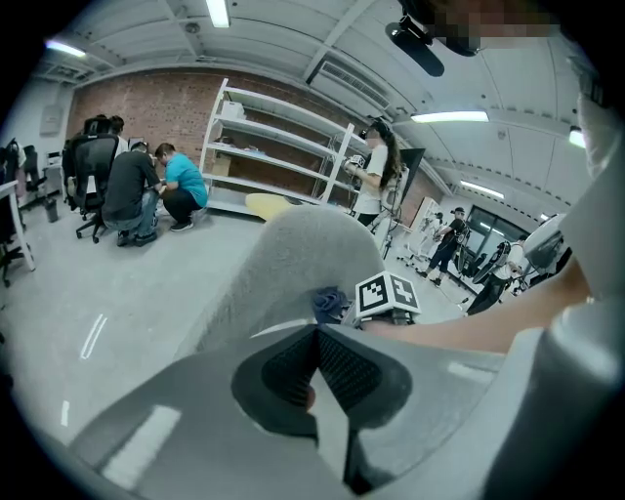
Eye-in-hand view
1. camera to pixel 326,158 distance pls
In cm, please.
256.9 cm
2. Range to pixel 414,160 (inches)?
50.2 in
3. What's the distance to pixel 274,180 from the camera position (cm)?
251.1 cm
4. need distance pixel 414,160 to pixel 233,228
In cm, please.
239.9 cm
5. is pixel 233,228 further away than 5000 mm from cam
no
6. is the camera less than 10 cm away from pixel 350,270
no
